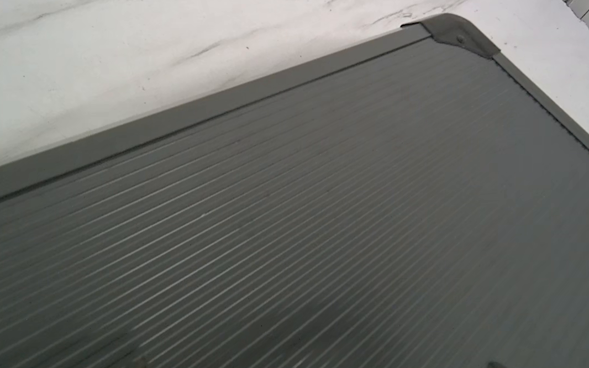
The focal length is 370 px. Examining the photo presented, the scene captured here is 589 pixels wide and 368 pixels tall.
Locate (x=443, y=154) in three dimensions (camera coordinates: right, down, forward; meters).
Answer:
(0.077, -0.014, 0.191)

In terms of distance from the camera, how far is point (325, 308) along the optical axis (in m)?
0.133

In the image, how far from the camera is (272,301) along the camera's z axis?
0.130 metres

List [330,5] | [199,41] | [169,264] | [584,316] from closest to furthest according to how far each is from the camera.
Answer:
[169,264] → [584,316] → [199,41] → [330,5]

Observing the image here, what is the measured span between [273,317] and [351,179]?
0.067m

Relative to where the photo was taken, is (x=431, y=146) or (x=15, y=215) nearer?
(x=15, y=215)

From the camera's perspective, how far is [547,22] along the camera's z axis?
47.0cm

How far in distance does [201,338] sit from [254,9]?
0.952ft

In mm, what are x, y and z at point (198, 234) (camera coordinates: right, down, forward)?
(-35, 17, 137)

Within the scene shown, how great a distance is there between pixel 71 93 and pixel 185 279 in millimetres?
180

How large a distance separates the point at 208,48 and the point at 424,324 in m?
0.244

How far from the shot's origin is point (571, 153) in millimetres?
233

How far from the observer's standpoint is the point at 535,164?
0.692 ft

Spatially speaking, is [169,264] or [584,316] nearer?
[169,264]

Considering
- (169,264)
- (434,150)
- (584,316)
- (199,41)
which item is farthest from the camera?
(199,41)

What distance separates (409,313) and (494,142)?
0.122 meters

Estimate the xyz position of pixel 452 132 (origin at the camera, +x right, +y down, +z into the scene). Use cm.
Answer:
(8.8, -2.7, 20.6)

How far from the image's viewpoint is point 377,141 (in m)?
0.186

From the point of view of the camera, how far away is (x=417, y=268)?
0.490ft

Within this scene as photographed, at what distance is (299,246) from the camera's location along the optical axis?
0.143m

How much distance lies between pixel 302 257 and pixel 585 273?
0.439ft

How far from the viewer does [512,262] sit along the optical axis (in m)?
0.163

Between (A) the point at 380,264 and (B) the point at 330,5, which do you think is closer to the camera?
(A) the point at 380,264
